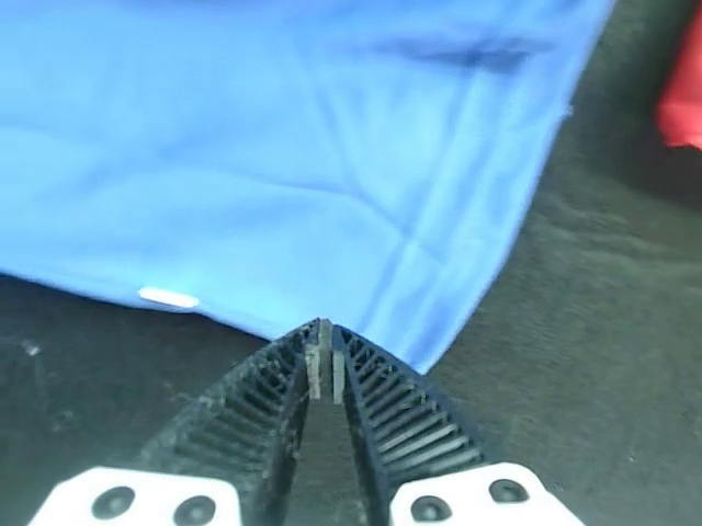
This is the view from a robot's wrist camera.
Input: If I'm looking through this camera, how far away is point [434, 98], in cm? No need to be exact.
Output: 17 cm.
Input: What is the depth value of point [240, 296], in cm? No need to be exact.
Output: 19 cm.
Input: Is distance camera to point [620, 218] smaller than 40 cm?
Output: Yep.
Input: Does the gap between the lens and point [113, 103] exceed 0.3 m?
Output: Nope.
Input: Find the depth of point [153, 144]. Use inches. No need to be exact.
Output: 7 in.
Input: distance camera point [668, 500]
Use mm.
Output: 199 mm.
